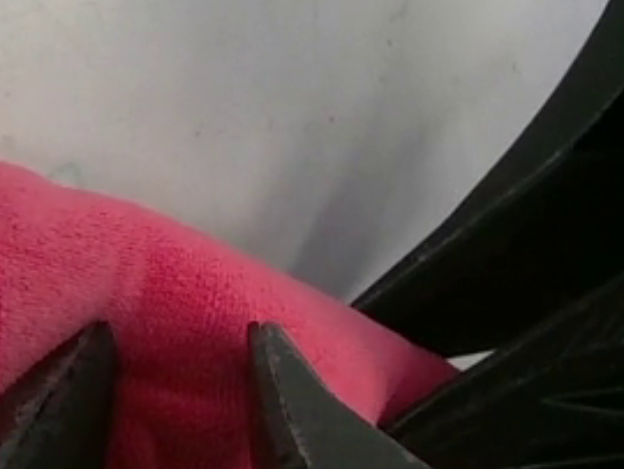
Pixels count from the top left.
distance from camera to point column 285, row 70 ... 9.6 in.
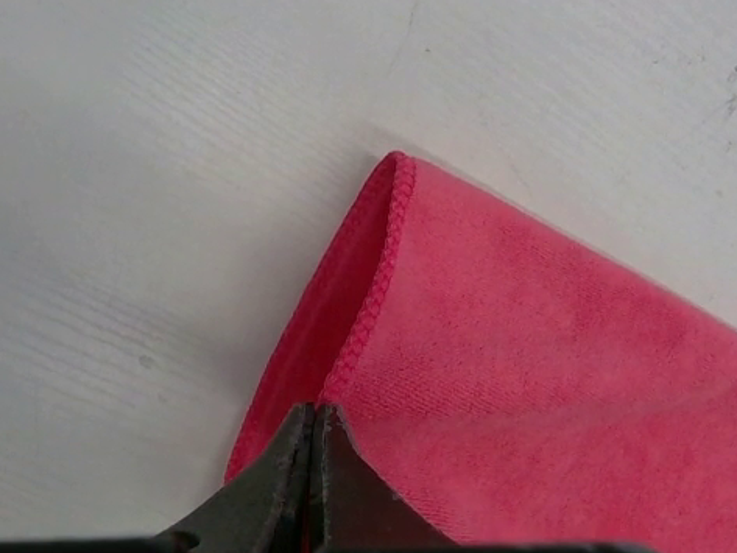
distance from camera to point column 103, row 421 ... 7.6 in.
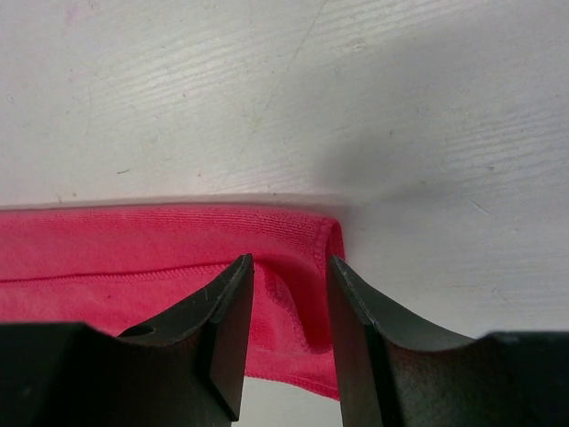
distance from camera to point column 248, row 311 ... 5.2 in.
